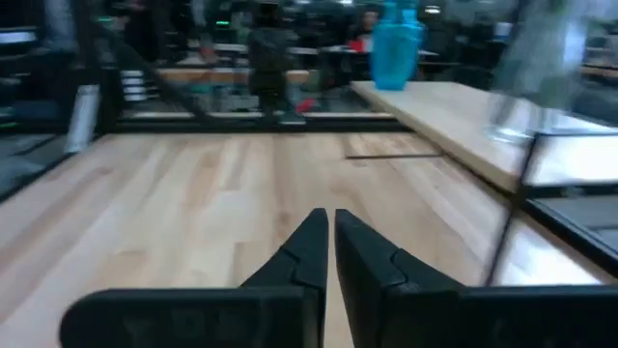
Question: Now find how far the spot at pixel (507, 290) is from the spot at pixel (64, 160). Give it in inches. A rough figure will do. Answer in a sentence.
Answer: The vector from the spot at pixel (64, 160) to the spot at pixel (507, 290) has a length of 28 inches.

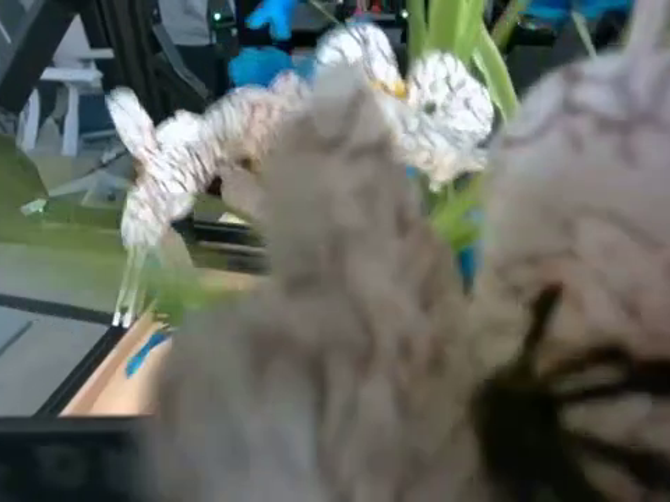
Question: Now find how far the spot at pixel (90, 388) is from the spot at pixel (53, 303). Give it in inches. A rough figure will do. Answer in a sentence.
Answer: The vector from the spot at pixel (53, 303) to the spot at pixel (90, 388) has a length of 6 inches.

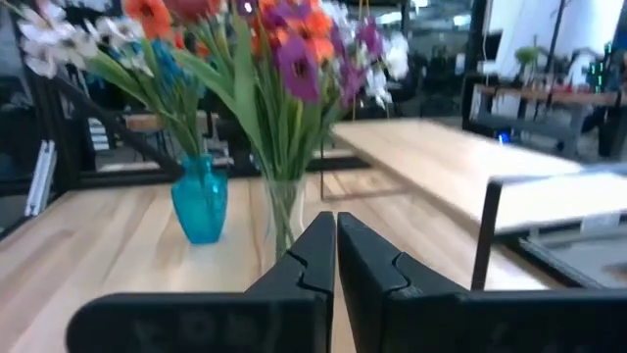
Question: Now find how far the spot at pixel (498, 33) is from the spot at pixel (370, 44). Give it in inches. A rough figure will do. Answer in a sentence.
Answer: The vector from the spot at pixel (370, 44) to the spot at pixel (498, 33) has a length of 163 inches.

